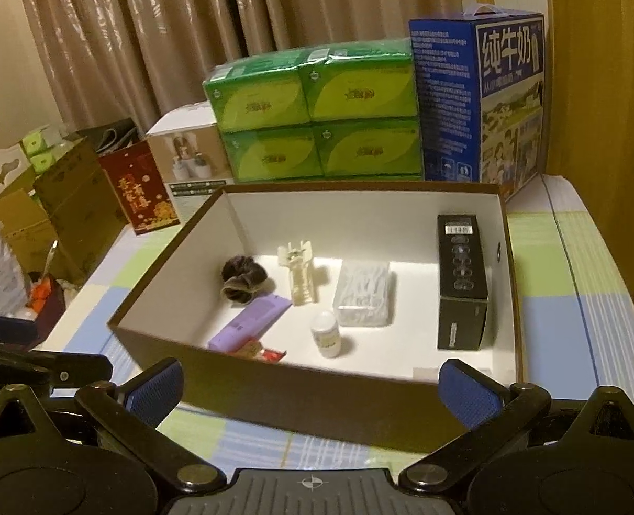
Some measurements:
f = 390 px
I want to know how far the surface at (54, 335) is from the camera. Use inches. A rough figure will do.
The surface at (54, 335) sits about 20 inches away.
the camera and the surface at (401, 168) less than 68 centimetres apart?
yes
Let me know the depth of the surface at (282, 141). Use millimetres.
Its depth is about 504 millimetres.
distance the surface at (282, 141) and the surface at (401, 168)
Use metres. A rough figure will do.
Around 0.16 metres, point to point.
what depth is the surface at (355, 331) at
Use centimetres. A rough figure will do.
42 centimetres from the camera.
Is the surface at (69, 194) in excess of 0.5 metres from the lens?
yes
